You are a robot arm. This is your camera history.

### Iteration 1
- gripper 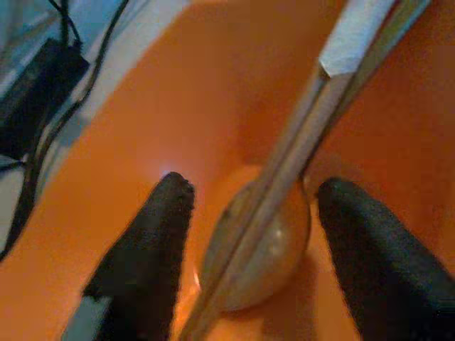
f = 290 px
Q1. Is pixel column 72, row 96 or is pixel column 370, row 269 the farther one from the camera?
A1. pixel column 72, row 96

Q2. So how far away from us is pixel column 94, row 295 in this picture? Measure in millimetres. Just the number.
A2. 56

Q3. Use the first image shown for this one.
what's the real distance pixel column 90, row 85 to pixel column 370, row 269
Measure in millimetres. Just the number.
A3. 311


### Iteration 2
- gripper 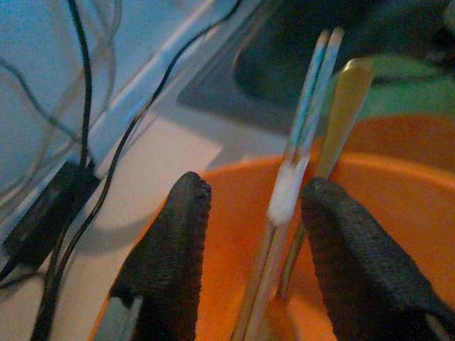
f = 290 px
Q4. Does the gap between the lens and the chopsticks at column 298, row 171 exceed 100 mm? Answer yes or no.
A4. Yes

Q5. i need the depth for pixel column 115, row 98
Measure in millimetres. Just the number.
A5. 405

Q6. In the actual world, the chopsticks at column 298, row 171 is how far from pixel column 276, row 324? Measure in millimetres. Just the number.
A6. 81

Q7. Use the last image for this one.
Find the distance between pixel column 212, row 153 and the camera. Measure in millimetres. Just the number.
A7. 304

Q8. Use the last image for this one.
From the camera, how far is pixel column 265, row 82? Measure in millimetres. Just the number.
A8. 414

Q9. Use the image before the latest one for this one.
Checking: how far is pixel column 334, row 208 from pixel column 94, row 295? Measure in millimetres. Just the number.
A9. 67

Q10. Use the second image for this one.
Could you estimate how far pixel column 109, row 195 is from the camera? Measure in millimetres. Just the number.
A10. 350

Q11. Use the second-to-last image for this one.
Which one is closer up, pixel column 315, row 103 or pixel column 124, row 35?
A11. pixel column 315, row 103

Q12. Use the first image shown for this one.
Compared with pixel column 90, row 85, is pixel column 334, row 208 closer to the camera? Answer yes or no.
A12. Yes

